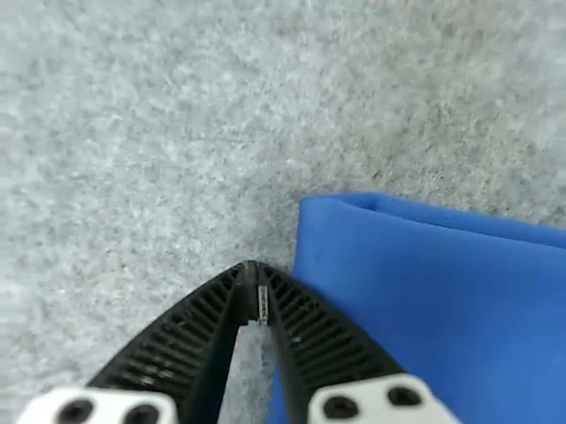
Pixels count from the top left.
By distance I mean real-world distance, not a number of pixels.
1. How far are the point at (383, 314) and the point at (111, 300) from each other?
about 3.3 in
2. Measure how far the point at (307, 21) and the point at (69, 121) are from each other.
about 2.9 in
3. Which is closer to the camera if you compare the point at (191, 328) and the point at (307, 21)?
the point at (191, 328)
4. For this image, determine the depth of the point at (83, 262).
about 4.8 in
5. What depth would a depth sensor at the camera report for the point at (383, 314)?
about 4.9 in
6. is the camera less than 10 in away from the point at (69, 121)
yes
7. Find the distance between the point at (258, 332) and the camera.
about 5.3 in
